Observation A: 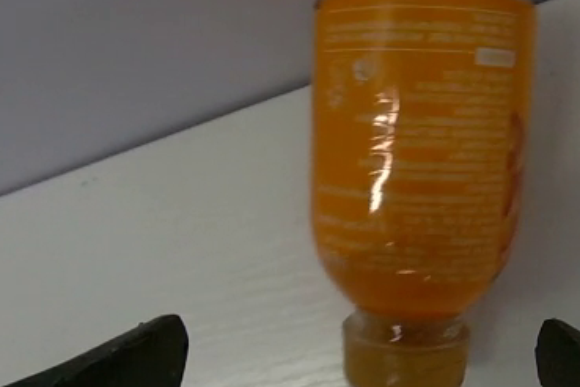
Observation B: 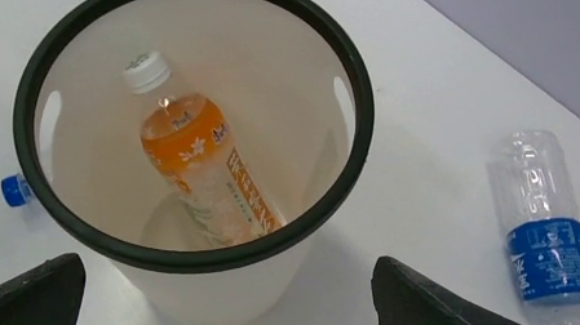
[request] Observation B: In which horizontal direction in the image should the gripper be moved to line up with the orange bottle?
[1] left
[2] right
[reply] 1
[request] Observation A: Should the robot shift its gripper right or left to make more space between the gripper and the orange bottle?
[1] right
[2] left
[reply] 2
